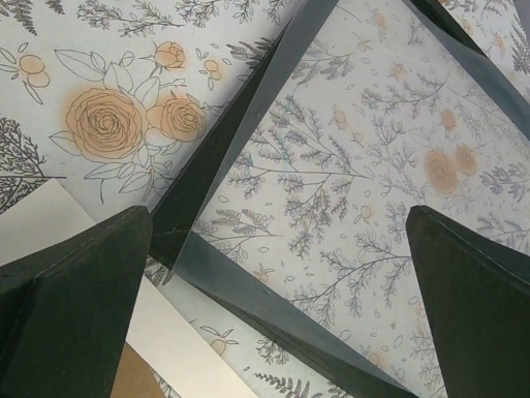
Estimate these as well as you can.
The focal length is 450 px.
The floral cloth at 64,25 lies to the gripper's left.
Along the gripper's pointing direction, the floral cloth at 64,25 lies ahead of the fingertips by 11.6cm.
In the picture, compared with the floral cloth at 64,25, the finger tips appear lower.
